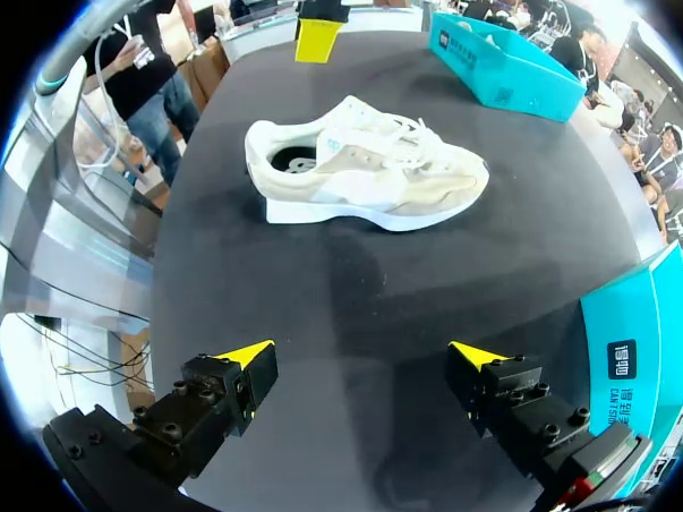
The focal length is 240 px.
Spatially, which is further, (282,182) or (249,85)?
(249,85)

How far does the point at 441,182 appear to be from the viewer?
0.231 metres

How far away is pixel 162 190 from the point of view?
1.337m

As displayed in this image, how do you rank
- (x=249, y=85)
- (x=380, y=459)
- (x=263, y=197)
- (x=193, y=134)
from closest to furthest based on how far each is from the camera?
(x=380, y=459), (x=263, y=197), (x=193, y=134), (x=249, y=85)

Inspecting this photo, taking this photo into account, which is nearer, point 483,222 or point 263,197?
point 483,222

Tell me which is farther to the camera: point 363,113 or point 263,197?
point 263,197

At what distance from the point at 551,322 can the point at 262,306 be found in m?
0.368

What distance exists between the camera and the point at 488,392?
2.39 inches

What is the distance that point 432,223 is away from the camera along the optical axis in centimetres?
26.5

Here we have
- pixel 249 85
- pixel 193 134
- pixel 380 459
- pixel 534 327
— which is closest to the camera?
pixel 380 459

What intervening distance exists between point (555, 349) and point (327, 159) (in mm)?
356

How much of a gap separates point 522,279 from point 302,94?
516mm

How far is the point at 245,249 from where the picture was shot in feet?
0.963

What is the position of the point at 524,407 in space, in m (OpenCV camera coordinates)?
(0.054, 0.046, 0.045)

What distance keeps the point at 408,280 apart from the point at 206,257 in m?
0.268

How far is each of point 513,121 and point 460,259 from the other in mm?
368

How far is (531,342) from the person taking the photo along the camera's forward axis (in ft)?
0.681

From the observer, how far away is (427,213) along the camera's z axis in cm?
24.9

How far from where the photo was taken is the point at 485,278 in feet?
0.804

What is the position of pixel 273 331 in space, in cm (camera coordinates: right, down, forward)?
(-7.8, 8.4, 25.3)

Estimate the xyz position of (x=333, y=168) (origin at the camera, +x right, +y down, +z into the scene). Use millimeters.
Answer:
(-8, -81, 209)

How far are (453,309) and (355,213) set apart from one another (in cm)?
15.9

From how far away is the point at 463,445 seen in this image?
17.8 cm
